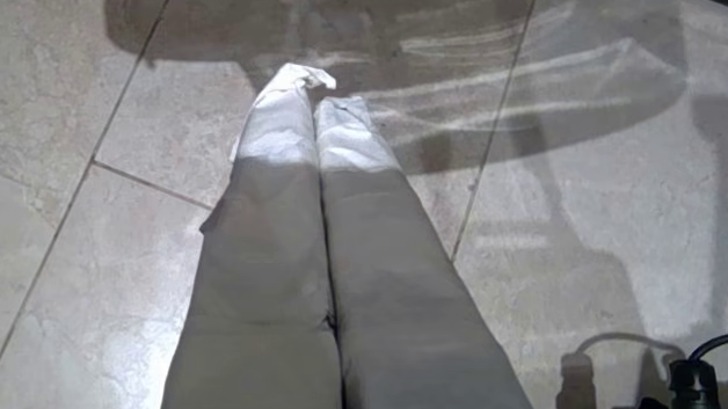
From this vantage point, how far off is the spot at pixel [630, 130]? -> 760mm.
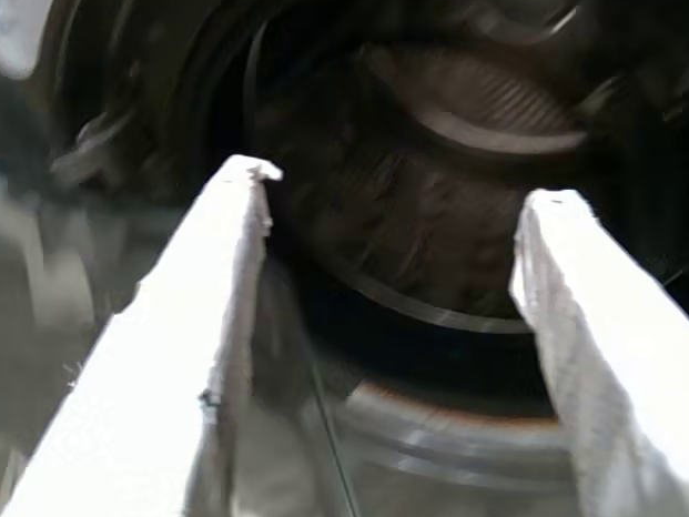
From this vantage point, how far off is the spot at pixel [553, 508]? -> 695mm.
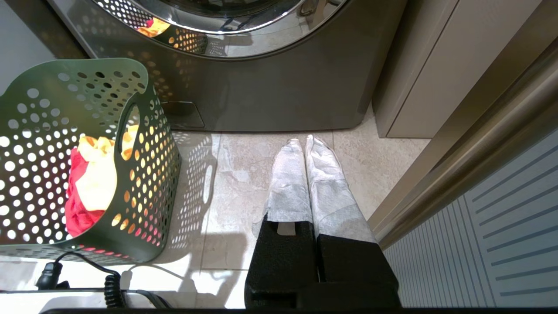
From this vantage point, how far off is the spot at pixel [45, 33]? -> 601mm.
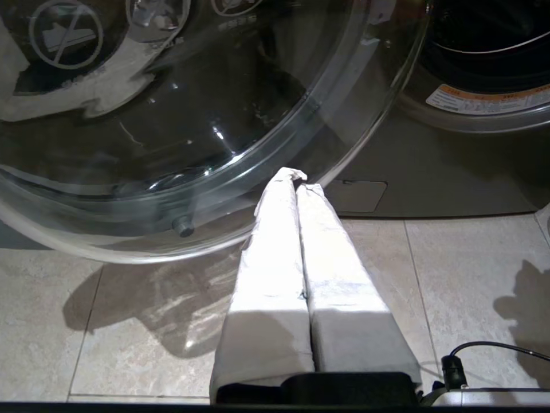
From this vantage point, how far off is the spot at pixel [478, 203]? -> 853mm.
